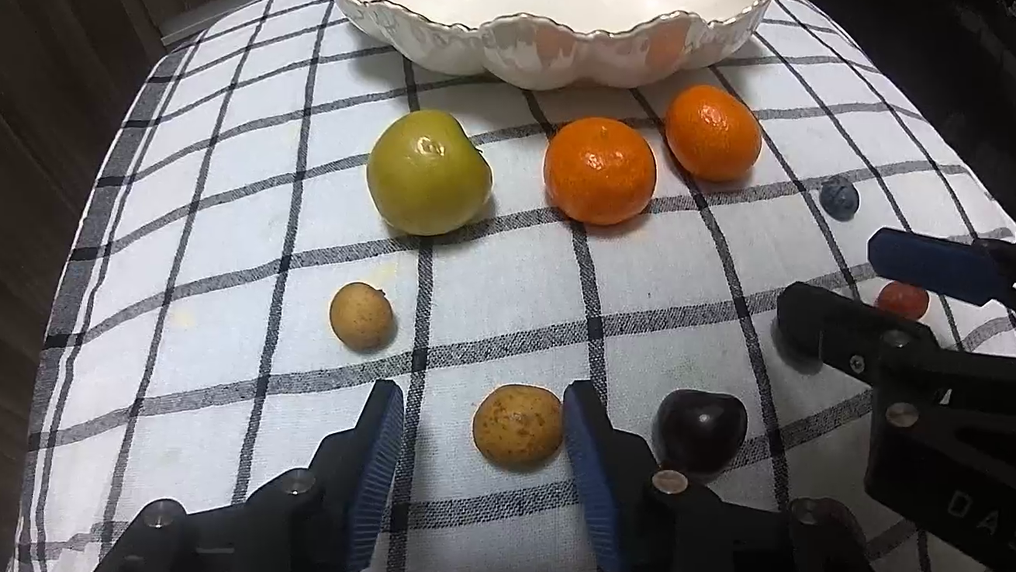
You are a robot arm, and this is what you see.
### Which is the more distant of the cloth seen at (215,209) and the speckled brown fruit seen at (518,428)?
That would be the cloth.

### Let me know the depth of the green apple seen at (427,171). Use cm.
Approximately 16.3 centimeters.

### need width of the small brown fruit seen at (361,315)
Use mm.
Maybe 22 millimeters.

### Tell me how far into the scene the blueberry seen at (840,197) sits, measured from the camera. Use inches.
About 6.9 inches.

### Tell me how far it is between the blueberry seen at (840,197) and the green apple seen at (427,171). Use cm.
Straight line: 18.7 centimeters.

